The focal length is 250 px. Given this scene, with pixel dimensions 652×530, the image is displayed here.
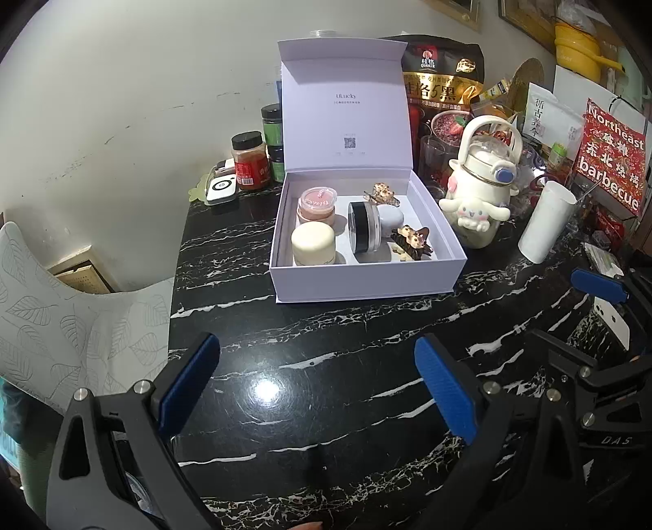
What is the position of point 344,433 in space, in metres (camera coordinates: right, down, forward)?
(0.025, 0.157, 0.189)

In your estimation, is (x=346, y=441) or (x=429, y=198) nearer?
(x=346, y=441)

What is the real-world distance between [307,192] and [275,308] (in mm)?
175

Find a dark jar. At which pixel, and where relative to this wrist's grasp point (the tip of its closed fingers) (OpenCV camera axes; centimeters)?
(272, 124), offset (-8.3, -28.2, 27.2)

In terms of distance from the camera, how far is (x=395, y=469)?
15.8 cm

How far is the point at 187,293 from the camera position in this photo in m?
0.311

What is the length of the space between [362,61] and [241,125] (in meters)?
0.307

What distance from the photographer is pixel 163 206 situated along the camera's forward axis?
572mm

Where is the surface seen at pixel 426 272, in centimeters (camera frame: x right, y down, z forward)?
(12.0, 1.2, 26.0)

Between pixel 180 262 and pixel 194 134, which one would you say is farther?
pixel 194 134

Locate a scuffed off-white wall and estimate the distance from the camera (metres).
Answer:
(143, 82), 0.346 metres

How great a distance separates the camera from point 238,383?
22.6 centimetres

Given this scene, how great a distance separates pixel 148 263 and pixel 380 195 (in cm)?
71.4

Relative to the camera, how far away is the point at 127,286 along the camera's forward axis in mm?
699

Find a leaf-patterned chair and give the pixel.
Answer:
[61,318]

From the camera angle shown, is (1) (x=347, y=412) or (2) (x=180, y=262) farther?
(2) (x=180, y=262)

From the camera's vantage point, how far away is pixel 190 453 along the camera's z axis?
0.551ft

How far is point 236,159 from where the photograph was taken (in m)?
0.433

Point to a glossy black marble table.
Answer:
(326,367)

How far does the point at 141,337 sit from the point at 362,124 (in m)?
0.752

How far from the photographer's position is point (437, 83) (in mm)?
344
